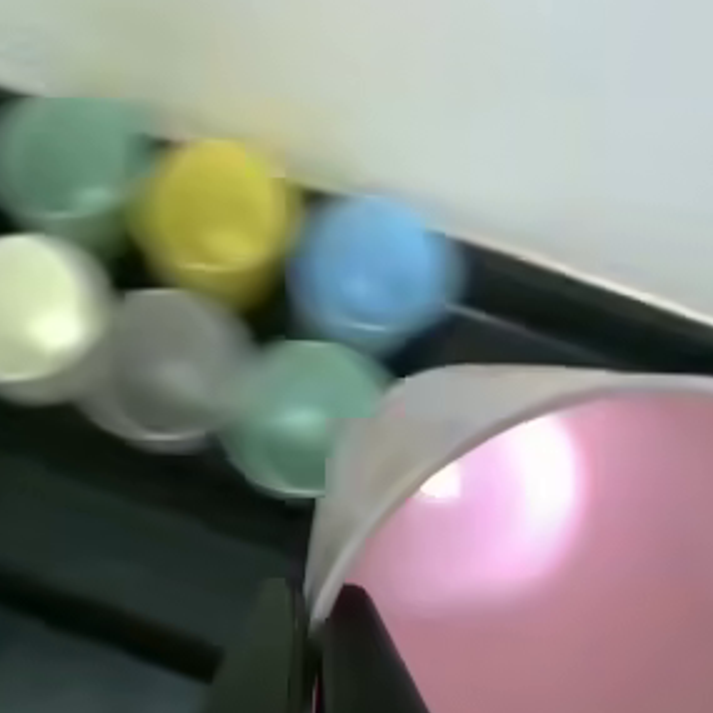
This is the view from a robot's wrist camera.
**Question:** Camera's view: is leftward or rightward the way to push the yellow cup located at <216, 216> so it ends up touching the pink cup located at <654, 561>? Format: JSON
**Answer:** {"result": "rightward"}

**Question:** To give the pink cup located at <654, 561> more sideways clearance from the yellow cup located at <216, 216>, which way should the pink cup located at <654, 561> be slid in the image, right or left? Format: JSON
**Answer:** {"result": "right"}

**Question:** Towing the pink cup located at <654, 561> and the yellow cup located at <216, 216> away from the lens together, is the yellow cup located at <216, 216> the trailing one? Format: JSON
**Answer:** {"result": "no"}

